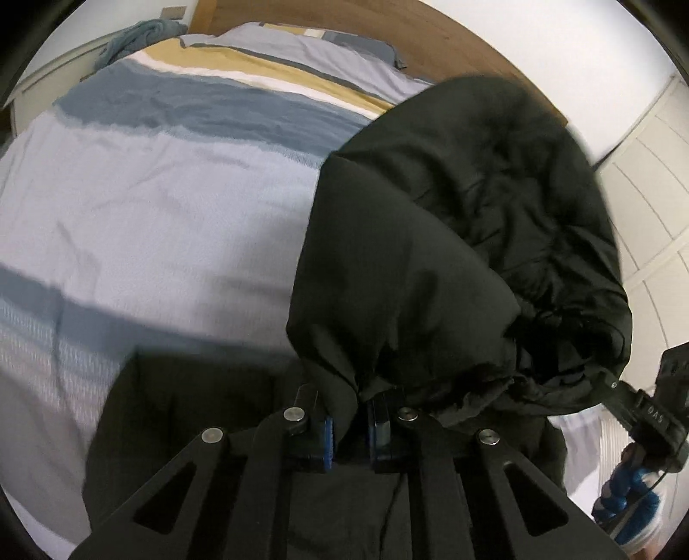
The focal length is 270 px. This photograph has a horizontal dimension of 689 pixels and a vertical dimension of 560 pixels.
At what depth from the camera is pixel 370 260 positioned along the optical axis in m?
0.093

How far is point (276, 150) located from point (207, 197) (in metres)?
0.158

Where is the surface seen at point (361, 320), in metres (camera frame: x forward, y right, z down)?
(0.094, 0.004, 0.010)

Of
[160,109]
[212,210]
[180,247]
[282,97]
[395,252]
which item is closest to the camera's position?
[395,252]

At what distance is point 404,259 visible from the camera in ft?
0.300

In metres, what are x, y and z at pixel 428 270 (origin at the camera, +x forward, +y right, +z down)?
(0.092, 0.028, -0.008)

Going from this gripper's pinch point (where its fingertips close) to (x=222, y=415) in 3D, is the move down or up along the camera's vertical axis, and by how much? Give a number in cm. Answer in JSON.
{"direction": "down", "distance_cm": 4.3}

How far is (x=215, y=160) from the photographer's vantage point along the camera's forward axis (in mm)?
308

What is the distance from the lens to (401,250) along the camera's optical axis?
0.091 m

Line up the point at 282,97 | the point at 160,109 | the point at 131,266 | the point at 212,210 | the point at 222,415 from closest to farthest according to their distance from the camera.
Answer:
1. the point at 222,415
2. the point at 131,266
3. the point at 212,210
4. the point at 160,109
5. the point at 282,97

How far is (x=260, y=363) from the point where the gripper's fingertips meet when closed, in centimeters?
12.1

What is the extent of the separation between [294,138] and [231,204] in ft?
0.693

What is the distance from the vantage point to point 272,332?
0.239 metres

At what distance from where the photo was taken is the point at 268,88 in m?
0.491

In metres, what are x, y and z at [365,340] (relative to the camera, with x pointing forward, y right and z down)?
(0.095, 0.006, 0.017)

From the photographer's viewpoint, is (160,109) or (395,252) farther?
(160,109)

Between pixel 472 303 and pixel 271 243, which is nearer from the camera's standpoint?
pixel 472 303

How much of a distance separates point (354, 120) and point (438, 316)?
626 millimetres

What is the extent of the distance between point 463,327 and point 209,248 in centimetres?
25.2

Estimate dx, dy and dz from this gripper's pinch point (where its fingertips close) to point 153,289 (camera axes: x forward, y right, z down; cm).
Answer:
(7.0, -18.5, -3.9)

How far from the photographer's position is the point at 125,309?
0.178 meters

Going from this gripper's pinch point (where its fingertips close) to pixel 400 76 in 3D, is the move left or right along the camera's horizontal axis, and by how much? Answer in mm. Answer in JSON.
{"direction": "right", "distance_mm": 183}

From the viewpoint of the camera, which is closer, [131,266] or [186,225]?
[131,266]

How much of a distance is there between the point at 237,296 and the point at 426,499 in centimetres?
23.6

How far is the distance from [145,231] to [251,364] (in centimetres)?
18.9

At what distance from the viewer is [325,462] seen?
2.51 inches

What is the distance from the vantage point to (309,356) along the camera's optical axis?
97 mm
